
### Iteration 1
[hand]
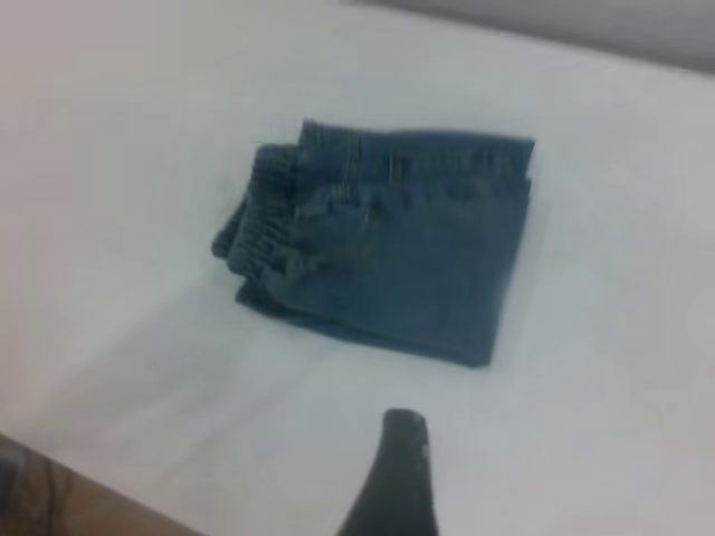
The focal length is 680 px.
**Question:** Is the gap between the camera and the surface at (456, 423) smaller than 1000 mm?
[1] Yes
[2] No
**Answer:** [1] Yes

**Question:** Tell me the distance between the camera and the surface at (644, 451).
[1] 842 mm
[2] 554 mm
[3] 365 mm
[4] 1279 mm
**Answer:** [2] 554 mm

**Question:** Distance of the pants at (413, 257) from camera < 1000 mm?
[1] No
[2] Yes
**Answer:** [2] Yes


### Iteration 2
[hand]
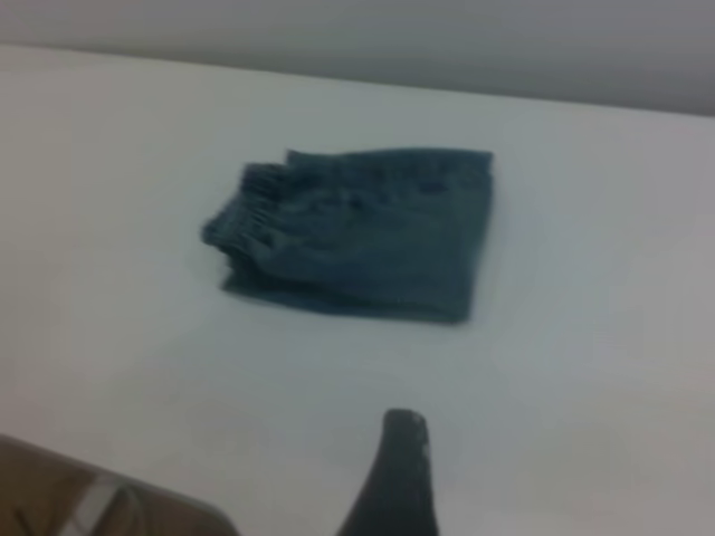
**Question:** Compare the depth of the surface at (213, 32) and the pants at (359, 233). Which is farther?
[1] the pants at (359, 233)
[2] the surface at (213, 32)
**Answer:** [2] the surface at (213, 32)

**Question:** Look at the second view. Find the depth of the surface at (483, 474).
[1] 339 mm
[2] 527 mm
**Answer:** [2] 527 mm

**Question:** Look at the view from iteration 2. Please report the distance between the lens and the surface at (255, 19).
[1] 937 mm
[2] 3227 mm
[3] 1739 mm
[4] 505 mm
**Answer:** [1] 937 mm

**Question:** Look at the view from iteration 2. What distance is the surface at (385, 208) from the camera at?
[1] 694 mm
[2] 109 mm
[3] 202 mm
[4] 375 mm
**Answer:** [1] 694 mm

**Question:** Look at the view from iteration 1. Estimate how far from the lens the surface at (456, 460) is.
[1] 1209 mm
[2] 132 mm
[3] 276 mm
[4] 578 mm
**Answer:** [4] 578 mm

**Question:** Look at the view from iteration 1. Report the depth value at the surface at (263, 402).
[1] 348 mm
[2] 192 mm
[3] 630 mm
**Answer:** [3] 630 mm

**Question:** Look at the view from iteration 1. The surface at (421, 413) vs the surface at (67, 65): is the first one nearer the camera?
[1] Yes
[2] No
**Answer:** [1] Yes

